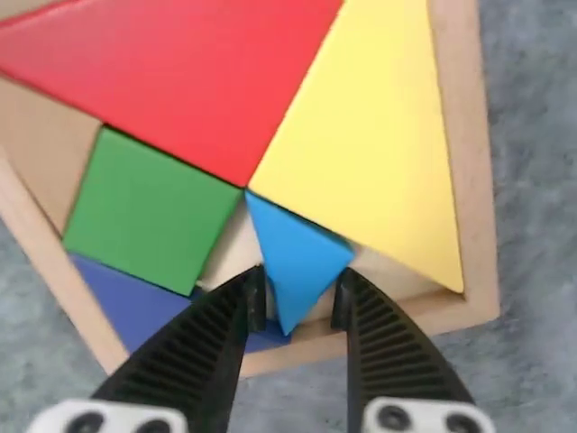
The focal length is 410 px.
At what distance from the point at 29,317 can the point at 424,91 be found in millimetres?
135

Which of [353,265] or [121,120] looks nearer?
[121,120]

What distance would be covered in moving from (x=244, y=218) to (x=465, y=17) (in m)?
0.076

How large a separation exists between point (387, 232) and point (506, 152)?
3.9 cm

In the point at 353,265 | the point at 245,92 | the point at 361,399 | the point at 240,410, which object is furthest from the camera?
the point at 240,410

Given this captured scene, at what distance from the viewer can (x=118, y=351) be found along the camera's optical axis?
13.0 centimetres

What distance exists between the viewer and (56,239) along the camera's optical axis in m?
0.115

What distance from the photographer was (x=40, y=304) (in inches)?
5.03

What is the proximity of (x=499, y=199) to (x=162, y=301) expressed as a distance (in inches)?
4.08

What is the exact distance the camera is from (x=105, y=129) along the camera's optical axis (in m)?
0.102

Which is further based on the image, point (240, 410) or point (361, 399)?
point (240, 410)

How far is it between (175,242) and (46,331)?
5.8 centimetres

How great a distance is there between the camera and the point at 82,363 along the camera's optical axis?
14.0 centimetres

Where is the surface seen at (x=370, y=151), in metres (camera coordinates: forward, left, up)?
(0.109, -0.023, 0.016)

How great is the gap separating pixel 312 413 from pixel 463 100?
0.123 metres

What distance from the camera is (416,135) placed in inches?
4.26

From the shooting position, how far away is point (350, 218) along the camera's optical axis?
0.117 m

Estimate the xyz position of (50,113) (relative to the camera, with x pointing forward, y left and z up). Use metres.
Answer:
(0.102, 0.058, 0.024)

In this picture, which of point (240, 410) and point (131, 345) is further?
point (240, 410)

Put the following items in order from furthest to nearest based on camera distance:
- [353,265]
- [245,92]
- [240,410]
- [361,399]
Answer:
1. [240,410]
2. [353,265]
3. [245,92]
4. [361,399]

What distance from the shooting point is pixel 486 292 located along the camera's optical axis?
5.17 inches

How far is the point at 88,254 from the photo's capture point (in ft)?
0.380

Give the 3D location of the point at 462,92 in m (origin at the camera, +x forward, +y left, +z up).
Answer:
(0.104, -0.045, 0.030)
